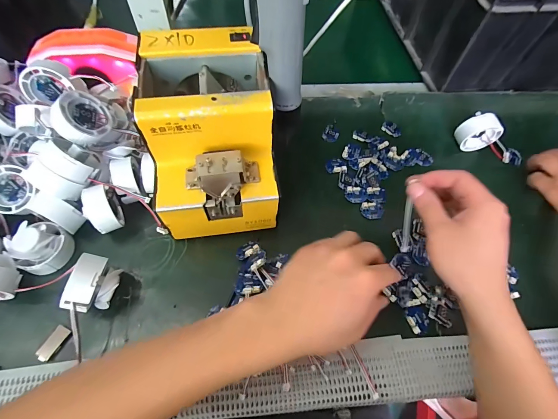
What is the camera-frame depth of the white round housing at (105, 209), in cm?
33.8
